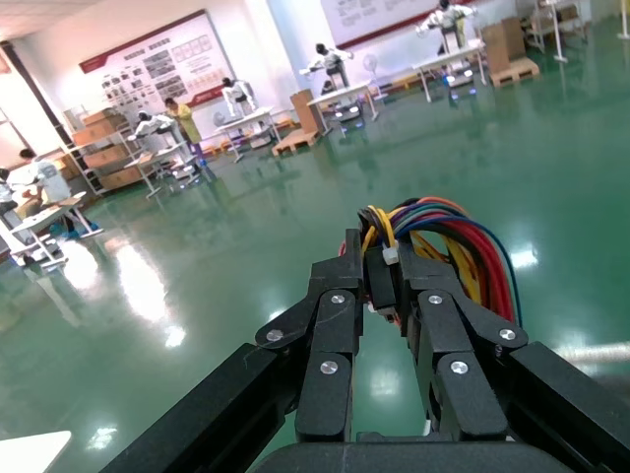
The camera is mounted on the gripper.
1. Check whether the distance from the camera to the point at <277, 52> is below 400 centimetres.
No
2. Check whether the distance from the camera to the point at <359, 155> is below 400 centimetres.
No
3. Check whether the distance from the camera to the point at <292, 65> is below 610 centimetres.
No
